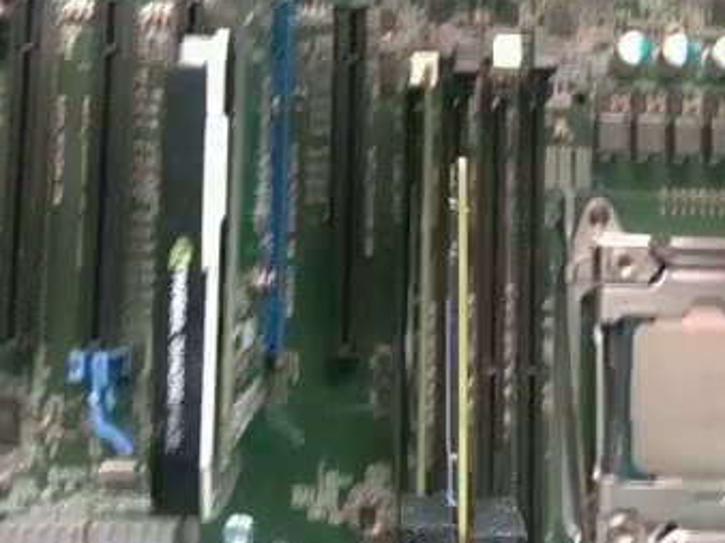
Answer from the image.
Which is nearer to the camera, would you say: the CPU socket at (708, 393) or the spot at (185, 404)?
The spot at (185, 404).
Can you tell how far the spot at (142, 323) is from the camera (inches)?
8.7 inches.
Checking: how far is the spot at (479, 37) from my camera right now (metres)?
0.225 metres.
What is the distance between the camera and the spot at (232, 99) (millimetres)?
157 millimetres.
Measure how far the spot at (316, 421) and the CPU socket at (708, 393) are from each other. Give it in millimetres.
102 millimetres.
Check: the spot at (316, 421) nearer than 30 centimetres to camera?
Yes.
